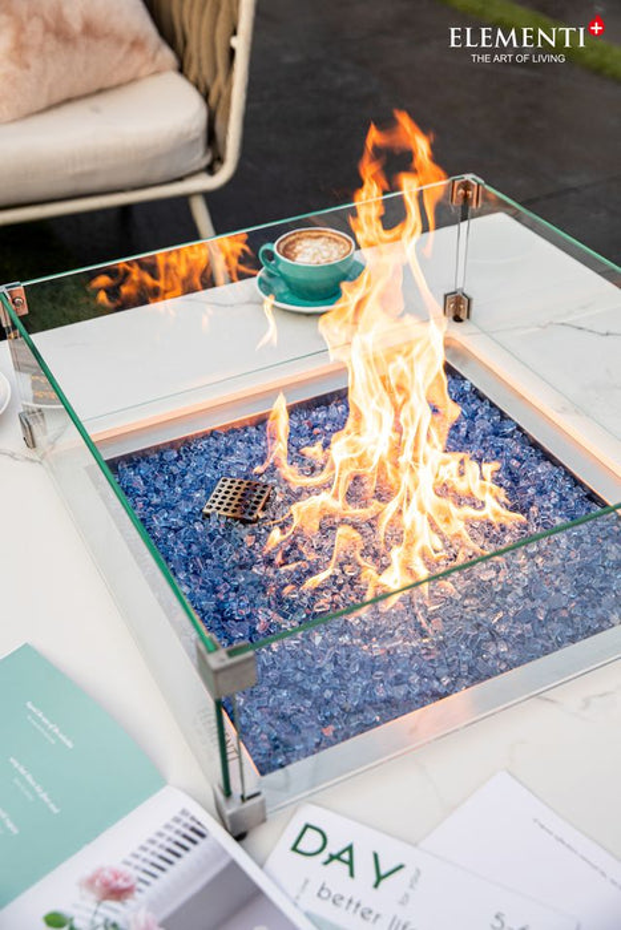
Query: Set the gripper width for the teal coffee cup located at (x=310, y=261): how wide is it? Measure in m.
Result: 0.121 meters
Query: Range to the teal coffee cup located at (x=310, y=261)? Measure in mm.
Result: 2003 millimeters
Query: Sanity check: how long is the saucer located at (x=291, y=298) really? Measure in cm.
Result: 12.8 centimeters
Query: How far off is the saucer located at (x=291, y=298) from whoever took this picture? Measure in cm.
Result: 203.4 centimeters
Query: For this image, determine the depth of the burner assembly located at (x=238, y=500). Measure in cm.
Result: 184.1 centimeters
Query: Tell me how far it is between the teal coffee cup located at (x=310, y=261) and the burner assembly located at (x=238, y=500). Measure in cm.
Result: 35.6 centimeters
